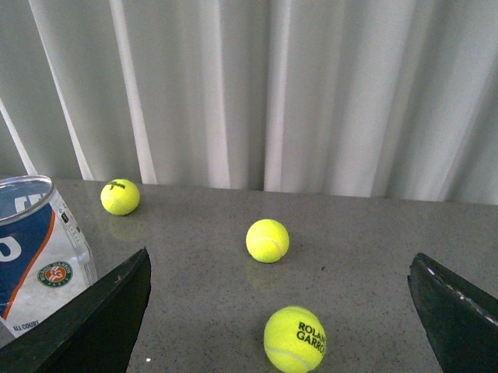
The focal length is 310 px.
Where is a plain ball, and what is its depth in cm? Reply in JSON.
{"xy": [267, 240], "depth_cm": 46.6}
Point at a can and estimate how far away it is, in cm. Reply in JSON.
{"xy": [34, 256], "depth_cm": 23.6}
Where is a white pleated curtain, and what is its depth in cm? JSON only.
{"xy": [311, 93], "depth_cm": 58.7}
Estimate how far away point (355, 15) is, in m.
0.51
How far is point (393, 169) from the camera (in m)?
0.69
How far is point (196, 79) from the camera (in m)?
0.60
